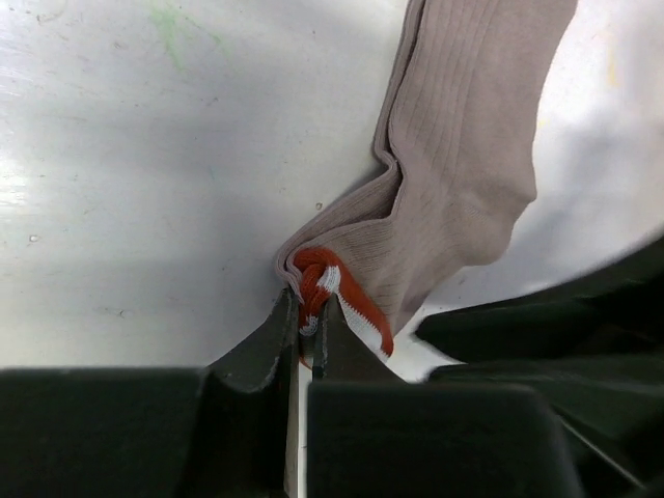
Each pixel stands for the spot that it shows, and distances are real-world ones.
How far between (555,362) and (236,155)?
0.434 ft

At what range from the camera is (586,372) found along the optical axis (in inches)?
5.43

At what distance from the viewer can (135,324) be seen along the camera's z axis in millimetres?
134

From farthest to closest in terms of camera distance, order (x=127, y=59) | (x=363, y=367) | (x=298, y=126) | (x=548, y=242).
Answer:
(x=548, y=242) → (x=298, y=126) → (x=127, y=59) → (x=363, y=367)

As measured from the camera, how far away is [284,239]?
15.0 cm

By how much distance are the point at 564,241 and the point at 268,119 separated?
21.7cm

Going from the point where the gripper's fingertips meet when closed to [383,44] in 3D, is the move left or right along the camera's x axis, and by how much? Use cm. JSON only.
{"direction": "right", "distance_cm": 2.4}

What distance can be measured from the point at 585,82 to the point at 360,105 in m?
0.139

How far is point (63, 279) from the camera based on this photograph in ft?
0.385

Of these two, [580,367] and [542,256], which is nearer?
[580,367]

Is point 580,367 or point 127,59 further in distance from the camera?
point 580,367

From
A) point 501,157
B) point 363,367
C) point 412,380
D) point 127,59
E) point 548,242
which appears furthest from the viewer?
point 548,242

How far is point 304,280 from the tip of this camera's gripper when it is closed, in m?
0.009

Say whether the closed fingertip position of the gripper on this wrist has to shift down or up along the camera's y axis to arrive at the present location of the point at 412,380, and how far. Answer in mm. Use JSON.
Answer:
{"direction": "down", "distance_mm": 55}

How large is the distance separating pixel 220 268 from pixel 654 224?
351 millimetres

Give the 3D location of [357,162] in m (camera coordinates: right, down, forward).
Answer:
(0.010, -0.034, 0.154)

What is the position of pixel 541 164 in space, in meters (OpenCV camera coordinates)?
(0.112, -0.046, 0.214)

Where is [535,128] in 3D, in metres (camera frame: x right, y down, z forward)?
(0.101, -0.061, 0.199)

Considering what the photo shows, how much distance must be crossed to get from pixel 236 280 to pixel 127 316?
0.122ft

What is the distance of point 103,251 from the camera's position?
12.0 centimetres

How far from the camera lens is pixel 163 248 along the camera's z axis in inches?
5.06

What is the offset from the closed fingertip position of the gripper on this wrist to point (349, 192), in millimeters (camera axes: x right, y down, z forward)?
(13, -41, 8)

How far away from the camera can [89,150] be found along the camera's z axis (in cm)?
10.8

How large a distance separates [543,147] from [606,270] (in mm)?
73

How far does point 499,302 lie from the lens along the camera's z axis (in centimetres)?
17.5

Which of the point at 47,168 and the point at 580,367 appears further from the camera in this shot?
the point at 580,367

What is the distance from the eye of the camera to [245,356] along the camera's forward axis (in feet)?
0.280
